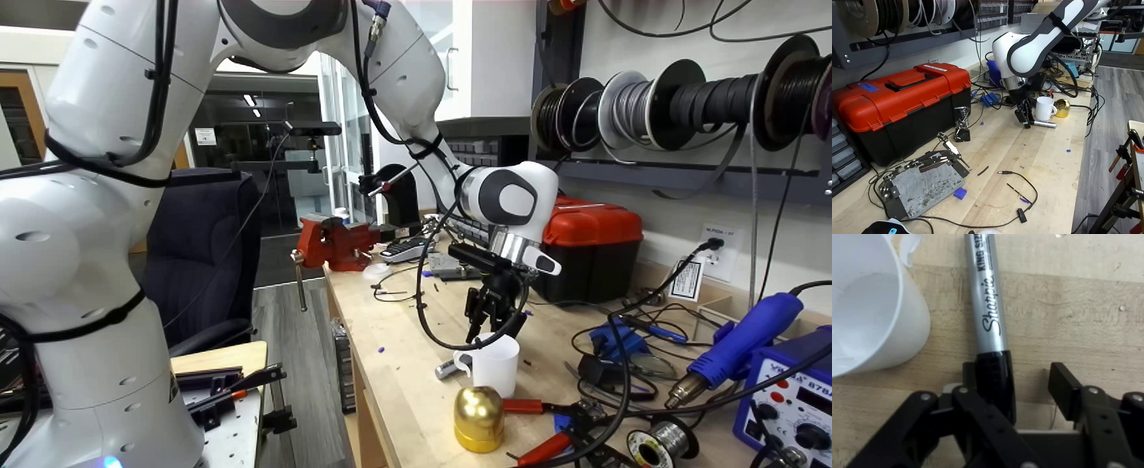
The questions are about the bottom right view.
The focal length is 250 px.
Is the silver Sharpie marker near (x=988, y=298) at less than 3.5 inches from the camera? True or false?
False.
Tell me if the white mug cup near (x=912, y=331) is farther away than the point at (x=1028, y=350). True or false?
False.
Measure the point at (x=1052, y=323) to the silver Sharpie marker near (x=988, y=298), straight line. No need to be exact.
2 inches.
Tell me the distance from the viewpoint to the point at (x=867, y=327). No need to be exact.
6 inches.
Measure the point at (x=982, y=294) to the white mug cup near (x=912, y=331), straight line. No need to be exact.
2 inches.
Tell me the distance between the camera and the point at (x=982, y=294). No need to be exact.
6 inches.
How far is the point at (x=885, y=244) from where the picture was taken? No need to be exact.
4 inches.
